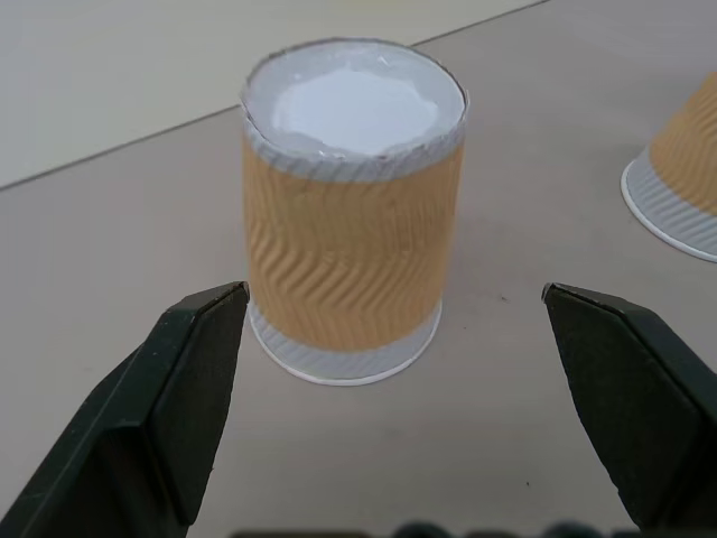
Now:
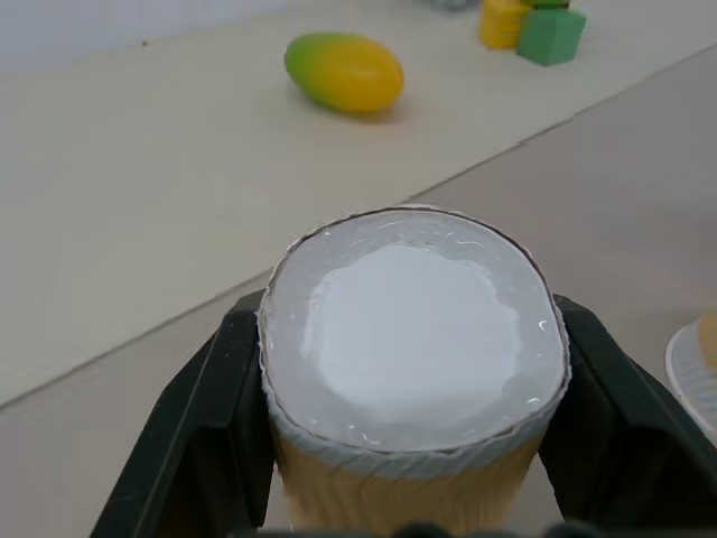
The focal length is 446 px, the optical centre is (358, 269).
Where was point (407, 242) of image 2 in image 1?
moved
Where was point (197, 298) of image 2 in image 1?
[203, 104]
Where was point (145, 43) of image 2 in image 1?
out of view
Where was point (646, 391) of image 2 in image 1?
on the gripper
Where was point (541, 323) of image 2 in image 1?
moved
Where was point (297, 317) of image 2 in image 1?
moved
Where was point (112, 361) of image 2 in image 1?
[125, 146]
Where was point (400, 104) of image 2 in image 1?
out of view
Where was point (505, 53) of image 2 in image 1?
out of view
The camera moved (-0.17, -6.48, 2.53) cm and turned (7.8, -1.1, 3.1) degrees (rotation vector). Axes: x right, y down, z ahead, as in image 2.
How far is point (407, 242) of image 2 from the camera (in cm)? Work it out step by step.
Match in image 1: it moved, so can't triangulate
Depth: about 8.0 cm
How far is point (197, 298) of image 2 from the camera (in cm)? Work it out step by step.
Match in image 1: (203, 104)
Lens distortion: small
Corrected for the turn = (203, 104) rotated by (-7.8, 1.1, -3.1) degrees = (212, 179)
Parallax in y = 179 - 298 = -119 px
Pixels from centre = 179 - 269 = -90 px
Depth = (focal length * move down - pixels from centre * move ahead) / parallax = (446 * (-6.48) - (-90) * 2.53) / (-119) = (-2890.08 - (-227.7)) / (-119) = -2662.38 / (-119) = 22.4 cm
